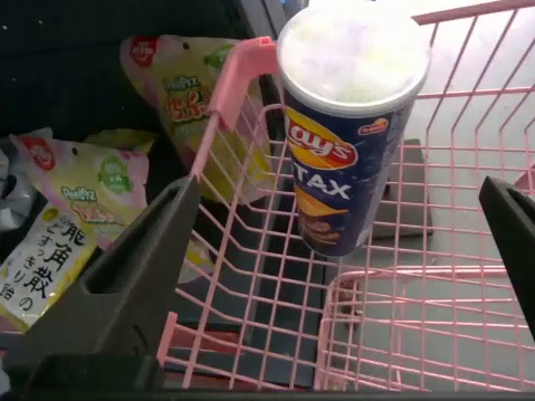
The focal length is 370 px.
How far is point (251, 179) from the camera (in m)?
0.43
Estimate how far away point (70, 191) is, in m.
0.36
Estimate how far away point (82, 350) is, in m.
0.07
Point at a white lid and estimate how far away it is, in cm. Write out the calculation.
Position in the image: (352, 45)
Endpoints: (278, 58), (428, 58)
Span in pixels = 428 - 278 = 150 px
Real span: about 7.0 cm
Depth = focal length * real span / span in pixels = 370 * 7.0 / 150 = 17.3 cm
